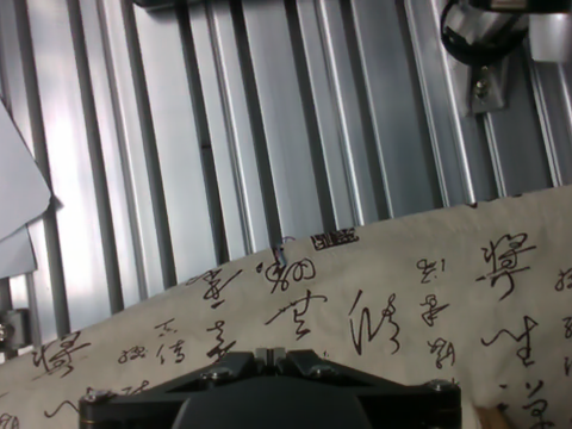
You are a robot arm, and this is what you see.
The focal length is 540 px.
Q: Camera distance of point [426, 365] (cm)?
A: 36.2
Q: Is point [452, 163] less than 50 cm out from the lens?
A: yes
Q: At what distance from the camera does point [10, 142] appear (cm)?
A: 38.4
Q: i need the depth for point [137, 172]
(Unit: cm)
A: 38.1
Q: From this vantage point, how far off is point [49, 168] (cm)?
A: 38.4
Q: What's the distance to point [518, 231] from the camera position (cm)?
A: 36.3
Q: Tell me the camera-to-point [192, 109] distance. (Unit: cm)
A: 38.3
